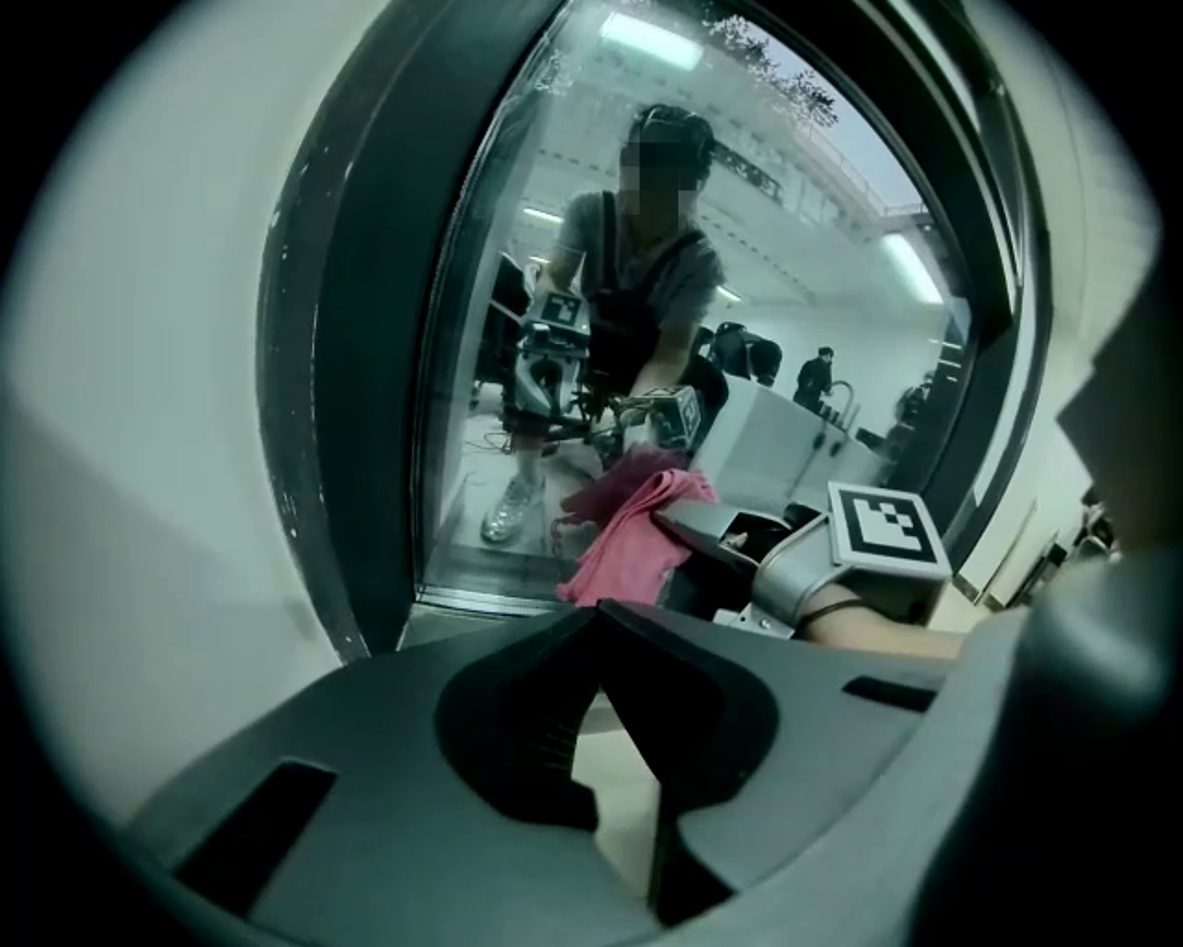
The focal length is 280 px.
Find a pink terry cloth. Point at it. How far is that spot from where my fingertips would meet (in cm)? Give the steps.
Where the fingertips would meet: at (610, 599), depth ≈ 11.0 cm
Pink terry cloth: at (631, 557), depth ≈ 20.2 cm
Forward = object depth - fingertip depth = 20.2 - 11.0 = 9.2 cm
Right of the fingertips ≈ 2.2 cm
Down from the fingertips ≈ 1.1 cm
Total distance = √(forward² + right² + down²) = √(9.2² + 2.2² + 1.1²) = 9.5 cm
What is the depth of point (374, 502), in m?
0.129
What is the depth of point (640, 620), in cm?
8.5
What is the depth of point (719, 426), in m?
1.150
